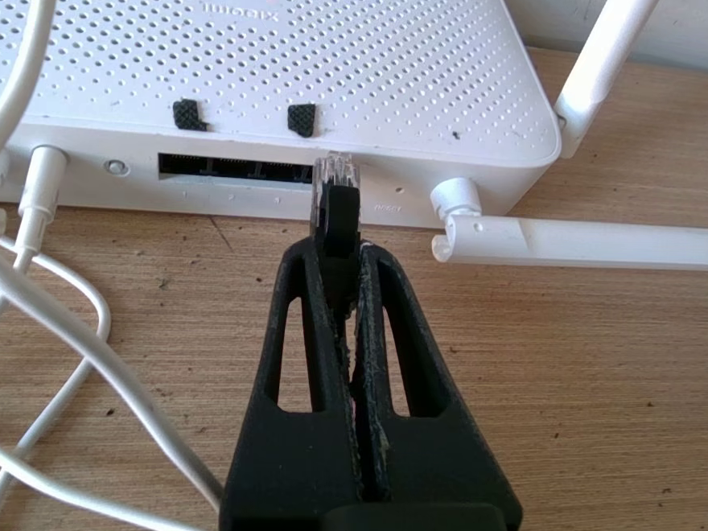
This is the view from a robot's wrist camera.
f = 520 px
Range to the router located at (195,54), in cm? 14.5 cm.
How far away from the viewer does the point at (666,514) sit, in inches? I'd say 5.8 in.
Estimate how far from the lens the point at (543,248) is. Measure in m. It's roughly 0.160 m from the lens.
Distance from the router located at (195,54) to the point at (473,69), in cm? Roughly 8.9 cm.
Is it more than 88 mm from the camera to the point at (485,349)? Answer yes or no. yes
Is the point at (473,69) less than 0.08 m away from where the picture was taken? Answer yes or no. no
